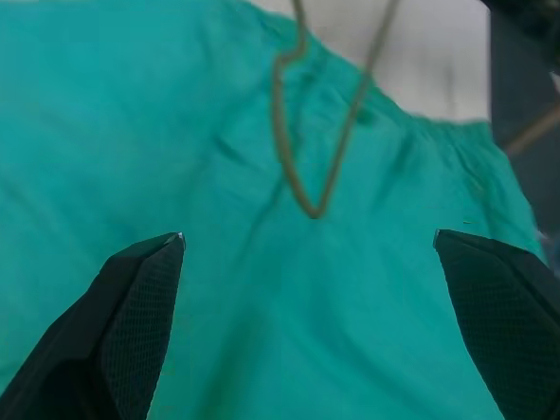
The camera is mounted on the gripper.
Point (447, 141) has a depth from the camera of 32 centimetres.
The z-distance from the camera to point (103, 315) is 6 centimetres.
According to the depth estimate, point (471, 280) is 9 centimetres from the camera.
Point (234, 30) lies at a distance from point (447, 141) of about 20 centimetres.
